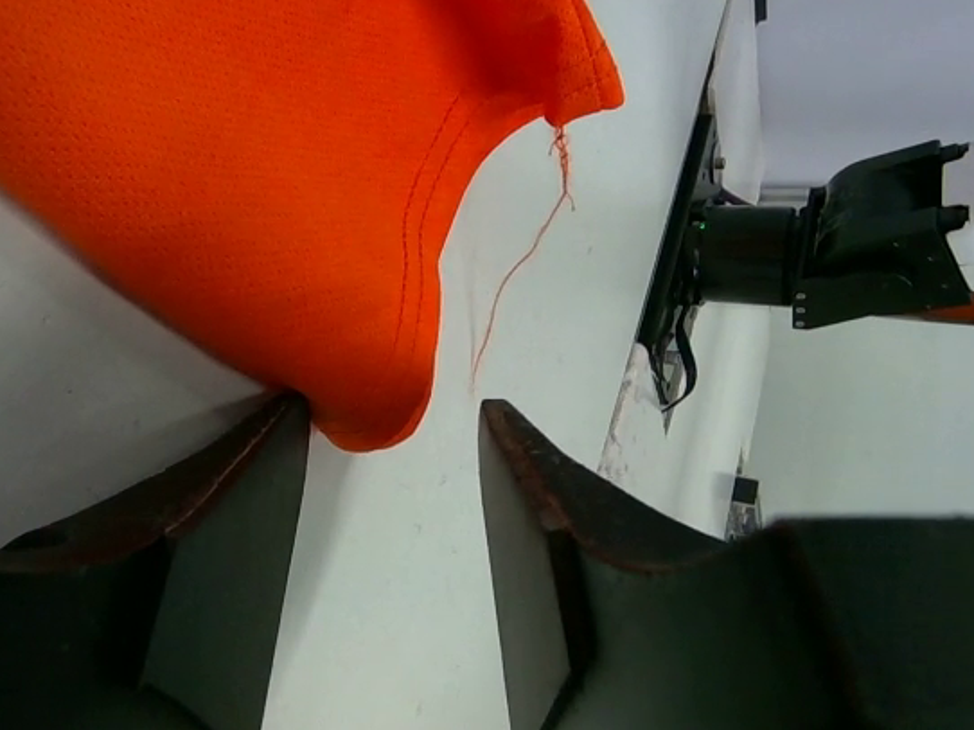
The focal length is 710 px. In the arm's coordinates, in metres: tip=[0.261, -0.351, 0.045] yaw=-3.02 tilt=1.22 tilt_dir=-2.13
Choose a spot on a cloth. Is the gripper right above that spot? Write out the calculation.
Cloth: at (247, 94)
Where the gripper would land: (389, 411)
Gap right in the image ≈ -0.034 m
Gap up in the image ≈ 0.059 m
Image right, in the arm's axes = (cos(yaw), sin(yaw)) = (cos(-3.02), sin(-3.02)) = (-0.993, -0.121)
Image up, in the arm's axes = (-sin(yaw), cos(yaw)) = (0.121, -0.993)
Move = gap right · image right + gap up · image up = -0.034 · (-0.993, -0.121) + 0.059 · (0.121, -0.993) = (0.041, -0.054) m
Target = tip + move = (0.261, -0.351) + (0.041, -0.054) = (0.302, -0.405) m
Distance to move = √(0.041² + (-0.054)²) = 0.068 m
Lined up (within 0.02 m)? 0.068 ≥ 0.02, so no
